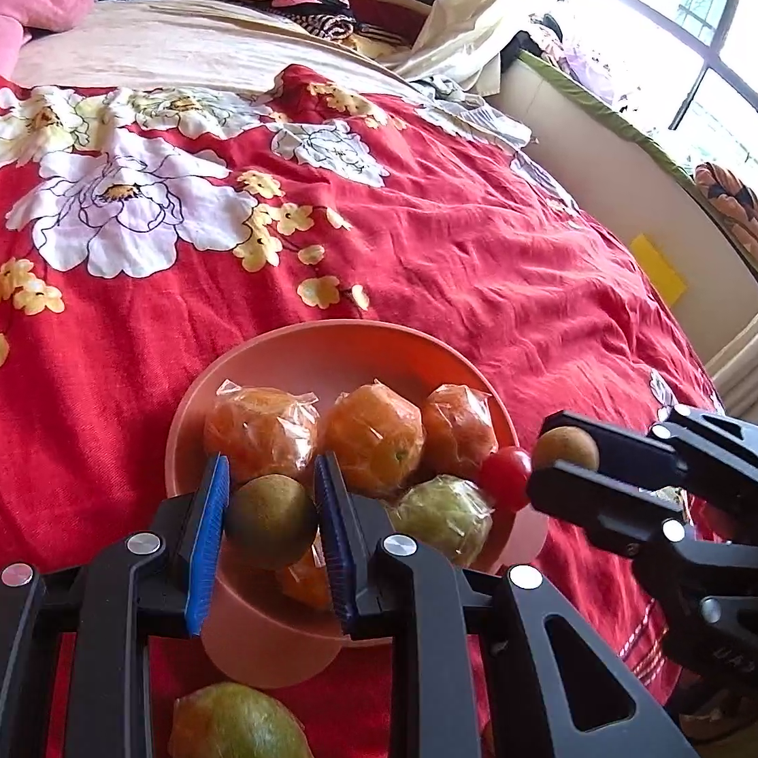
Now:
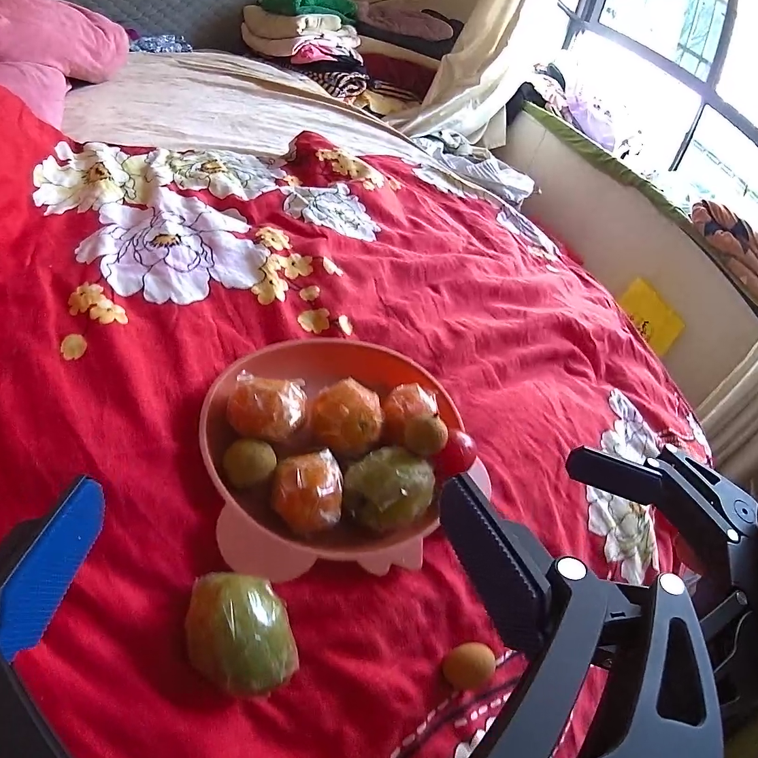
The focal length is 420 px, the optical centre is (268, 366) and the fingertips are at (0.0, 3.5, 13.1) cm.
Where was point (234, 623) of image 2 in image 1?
out of view
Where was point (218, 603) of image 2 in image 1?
[210, 741]
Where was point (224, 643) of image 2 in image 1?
out of view
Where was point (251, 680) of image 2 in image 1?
out of view
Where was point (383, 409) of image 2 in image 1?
[424, 426]
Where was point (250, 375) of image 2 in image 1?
[235, 387]
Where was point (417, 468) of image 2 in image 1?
[474, 514]
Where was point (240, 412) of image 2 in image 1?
[222, 444]
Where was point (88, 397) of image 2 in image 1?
[10, 427]
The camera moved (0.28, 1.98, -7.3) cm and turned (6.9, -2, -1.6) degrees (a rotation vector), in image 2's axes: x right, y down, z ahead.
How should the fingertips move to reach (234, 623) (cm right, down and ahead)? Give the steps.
Same point in image 1: out of view, so can't triangulate
Depth ≈ 13.2 cm
Right of the camera ≈ -1.3 cm
Down from the camera ≈ 9.3 cm
From the fingertips = (right, down, depth) - fingertips = (-1.3, 9.3, 13.2) - (0.0, 3.5, 13.1) = (-1.3, 5.8, 0.1) cm
Would closing now pinch that exact spot? no
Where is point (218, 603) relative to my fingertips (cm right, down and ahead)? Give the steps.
Same point in image 1: (210, 741)
Lens distortion: too large to triangulate
Depth ≈ 13.8 cm
Right of the camera ≈ -1.9 cm
Down from the camera ≈ 8.8 cm
From the fingertips = (right, down, depth) - fingertips = (-1.9, 8.8, 13.8) - (0.0, 3.5, 13.1) = (-1.9, 5.3, 0.7) cm
Would closing now pinch that exact spot? no
